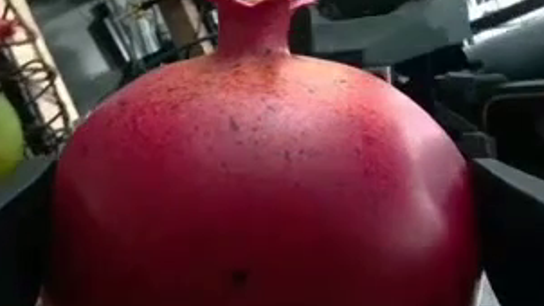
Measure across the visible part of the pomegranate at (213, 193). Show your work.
Physical span ≈ 6.7 cm
Edges: (54, 193), (471, 193)
Span in the image = 471 - 54 = 417 px
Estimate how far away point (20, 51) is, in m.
0.621
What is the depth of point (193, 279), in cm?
8.0
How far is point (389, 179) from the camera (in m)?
0.084
